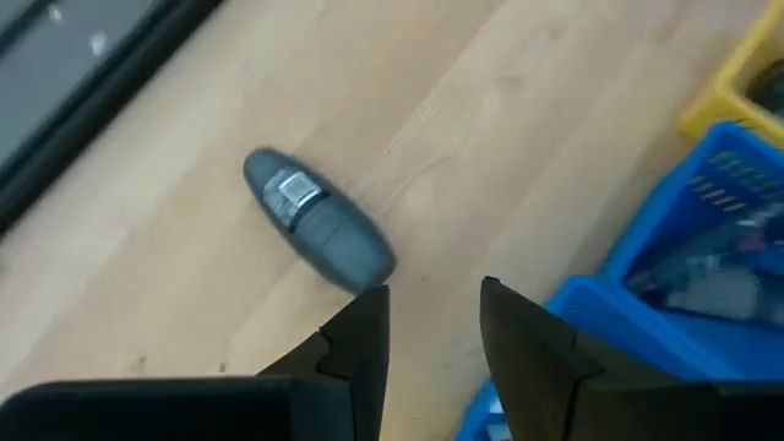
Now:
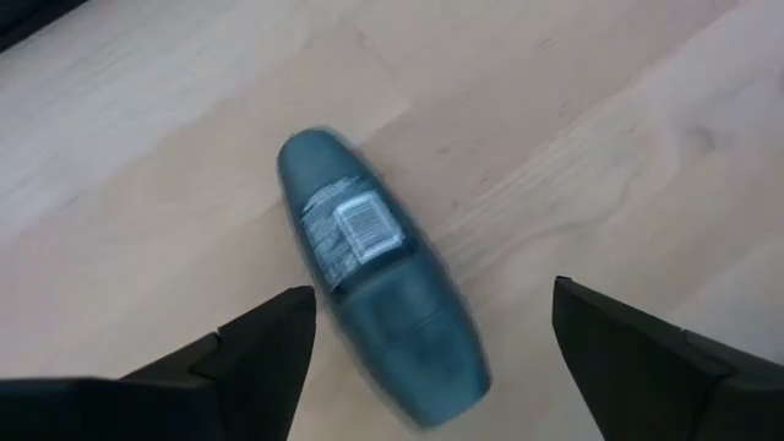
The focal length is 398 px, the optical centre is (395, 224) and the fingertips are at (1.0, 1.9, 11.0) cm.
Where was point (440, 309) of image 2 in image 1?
[349, 221]
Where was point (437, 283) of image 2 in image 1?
[345, 208]
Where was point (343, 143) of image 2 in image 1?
[282, 154]
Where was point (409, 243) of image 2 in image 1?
[324, 192]
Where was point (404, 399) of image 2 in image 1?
[342, 277]
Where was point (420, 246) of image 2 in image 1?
[334, 193]
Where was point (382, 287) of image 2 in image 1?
[311, 216]
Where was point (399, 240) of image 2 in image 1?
[318, 192]
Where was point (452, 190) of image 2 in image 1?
[358, 162]
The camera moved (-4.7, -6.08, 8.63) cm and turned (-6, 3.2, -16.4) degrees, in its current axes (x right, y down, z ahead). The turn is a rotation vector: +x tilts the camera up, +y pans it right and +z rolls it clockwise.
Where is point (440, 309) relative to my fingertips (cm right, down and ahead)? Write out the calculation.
Same point in image 1: (349, 221)
Lens distortion: small
Corrected for the turn = (349, 221) rotated by (6, -3.2, 16.4) degrees = (335, 163)
Shift in y = 163 - 309 = -146 px
Pixels from centre = 163 - 224 = -61 px
Depth = (focal length * move down - pixels from centre * move ahead) / shift = (398 * (-6.08) - (-61) * 8.63) / (-146) = (-2419.84 - (-526.43)) / (-146) = -1893.41 / (-146) = 13.0 cm
Right of the camera = (x - centre x) * depth / focal length = (440 - 395) * 13.0 / 398 = 1.5 cm
Down from the camera = (y - centre y) * depth / focal length = (309 - 224) * 13.0 / 398 = 2.8 cm
Offset = (right, down, depth) - fingertips = (1.5, 2.8, 13.0) - (1.0, 1.9, 11.0) = (0.5, 0.9, 2.0) cm
Between the fingers? no
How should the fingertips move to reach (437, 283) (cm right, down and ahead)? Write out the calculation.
Same point in image 1: (345, 208)
Lens distortion: small
Corrected for the turn = (345, 208) rotated by (6, -3.2, 16.4) degrees = (335, 149)
Shift in y = 149 - 283 = -134 px
Pixels from centre = 149 - 224 = -75 px
Depth = (focal length * move down - pixels from centre * move ahead) / shift = (398 * (-6.08) - (-75) * 8.63) / (-134) = (-2419.84 - (-647.25)) / (-134) = -1772.59 / (-134) = 13.2 cm
Right of the camera = (x - centre x) * depth / focal length = (437 - 395) * 13.2 / 398 = 1.4 cm
Down from the camera = (y - centre y) * depth / focal length = (283 - 224) * 13.2 / 398 = 2.0 cm
Offset = (right, down, depth) - fingertips = (1.4, 2.0, 13.2) - (1.0, 1.9, 11.0) = (0.4, 0.1, 2.2) cm
Between the fingers? no
